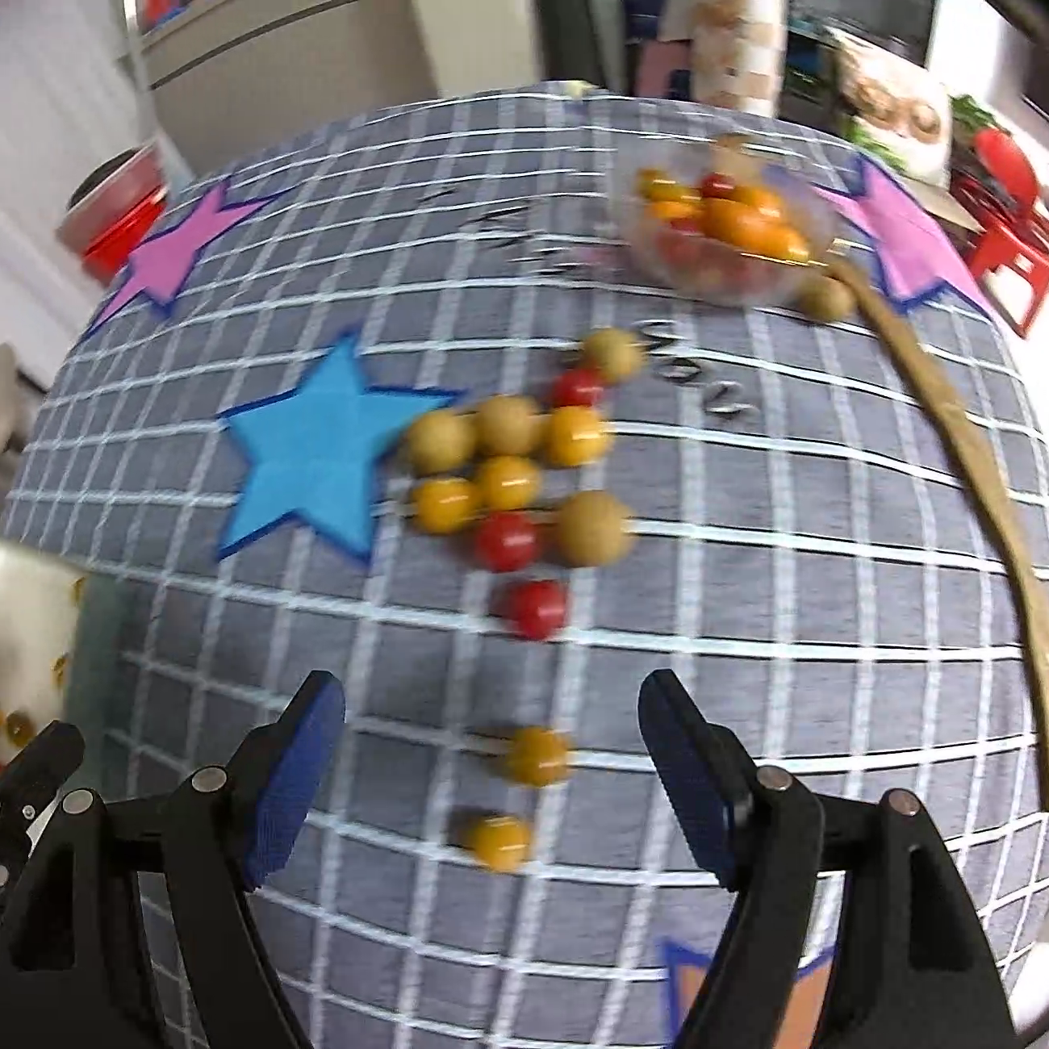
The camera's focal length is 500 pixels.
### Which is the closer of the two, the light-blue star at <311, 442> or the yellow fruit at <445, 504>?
yellow fruit

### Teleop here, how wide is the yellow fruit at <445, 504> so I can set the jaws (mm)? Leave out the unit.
24

